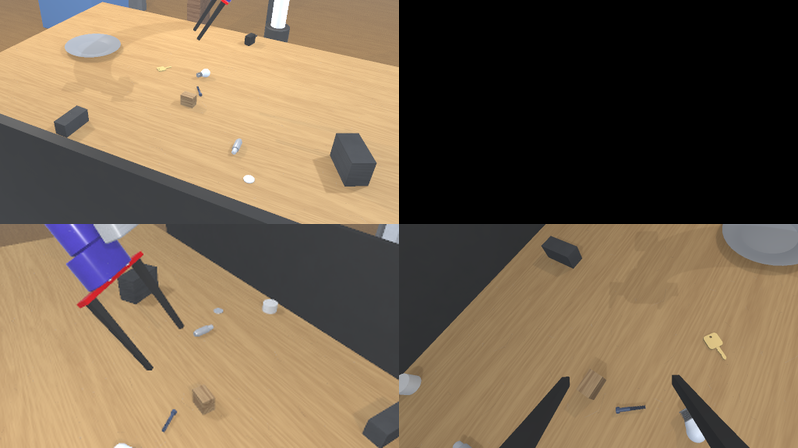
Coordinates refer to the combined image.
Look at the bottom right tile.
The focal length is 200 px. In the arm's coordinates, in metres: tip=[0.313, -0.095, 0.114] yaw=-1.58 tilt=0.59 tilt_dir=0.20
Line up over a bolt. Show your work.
Bolt: pixel (629, 409)
Spot straight below the gripper: (636, 399)
Gap right in the picture ≈ -0.010 m
Gap up in the picture ≈ -0.014 m
Picture right, in the arm's axes = (cos(yaw), sin(yaw)) = (cos(-1.58), sin(-1.58)) = (-0.009, -1.000)
Picture up, in the arm's axes = (-sin(yaw), cos(yaw)) = (1.000, -0.009)
Move = gap right × picture right + gap up × picture up = -0.010 × (-0.009, -1.000) + (-0.014) × (1.000, -0.009) = (-0.014, 0.010) m
Target = tip + move = (0.313, -0.095) + (-0.014, 0.010) = (0.299, -0.085) m
Distance to move = √((-0.014)² + 0.010²) = 0.017 m
Lined up before the move (within 0.02 m)? 0.017 < 0.02, so yes
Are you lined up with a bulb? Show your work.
Bulb: pixel (691, 427)
Spot straight below the gripper: (636, 399)
Gap right in the picture ≈ 0.071 m
Gap up in the picture ≈ -0.038 m
Picture right, in the arm's axes = (cos(yaw), sin(yaw)) = (cos(-1.58), sin(-1.58)) = (-0.009, -1.000)
Picture up, in the arm's axes = (-sin(yaw), cos(yaw)) = (1.000, -0.009)
Move = gap right × picture right + gap up × picture up = 0.071 × (-0.009, -1.000) + (-0.038) × (1.000, -0.009) = (-0.039, -0.071) m
Target = tip + move = (0.313, -0.095) + (-0.039, -0.071) = (0.274, -0.166) m
Distance to move = √((-0.039)² + (-0.071)²) = 0.081 m
Lined up (within 0.02 m)? 0.081 ≥ 0.02, so no
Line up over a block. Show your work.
Block: pixel (591, 384)
Spot straight below the gripper: (636, 399)
Gap right in the picture ≈ -0.063 m
Gap up in the picture ≈ 0.020 m
Picture right, in the arm's axes = (cos(yaw), sin(yaw)) = (cos(-1.58), sin(-1.58)) = (-0.009, -1.000)
Picture up, in the arm's axes = (-sin(yaw), cos(yaw)) = (1.000, -0.009)
Move = gap right × picture right + gap up × picture up = -0.063 × (-0.009, -1.000) + 0.020 × (1.000, -0.009) = (0.021, 0.063) m
Target = tip + move = (0.313, -0.095) + (0.021, 0.063) = (0.334, -0.032) m
Distance to move = √(0.021² + 0.063²) = 0.066 m
Lined up before the move (within 0.02 m)? 0.066 ≥ 0.02, so no
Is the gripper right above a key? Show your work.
Key: pixel (714, 343)
Spot straight below the gripper: (636, 399)
Gap right in the picture ≈ 0.130 m
Gap up in the picture ≈ 0.080 m
Picture right, in the arm's axes = (cos(yaw), sin(yaw)) = (cos(-1.58), sin(-1.58)) = (-0.009, -1.000)
Picture up, in the arm's axes = (-sin(yaw), cos(yaw)) = (1.000, -0.009)
Move = gap right × picture right + gap up × picture up = 0.130 × (-0.009, -1.000) + 0.080 × (1.000, -0.009) = (0.079, -0.131) m
Target = tip + move = (0.313, -0.095) + (0.079, -0.131) = (0.392, -0.226) m
Distance to move = √(0.079² + (-0.131)²) = 0.153 m
Lined up (within 0.02 m)? 0.153 ≥ 0.02, so no
